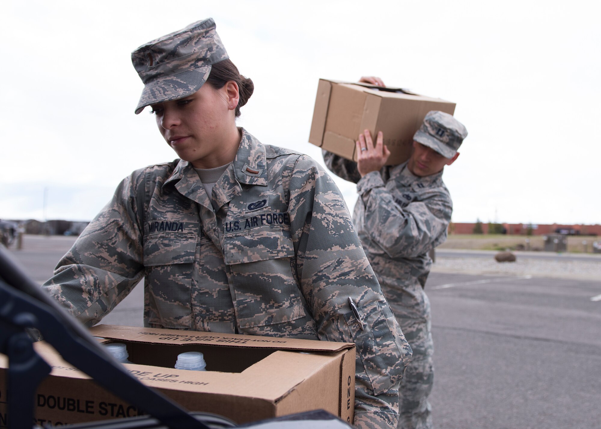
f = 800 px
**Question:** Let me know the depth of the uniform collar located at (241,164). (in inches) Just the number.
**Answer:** 63.6

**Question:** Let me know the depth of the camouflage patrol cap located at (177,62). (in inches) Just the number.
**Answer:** 60.8

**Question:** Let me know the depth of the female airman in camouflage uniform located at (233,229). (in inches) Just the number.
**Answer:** 61.2

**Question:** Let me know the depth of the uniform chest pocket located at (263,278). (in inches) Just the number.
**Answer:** 60.2

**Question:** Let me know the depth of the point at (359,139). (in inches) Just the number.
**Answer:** 92.9

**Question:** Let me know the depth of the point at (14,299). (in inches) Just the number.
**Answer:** 37.6

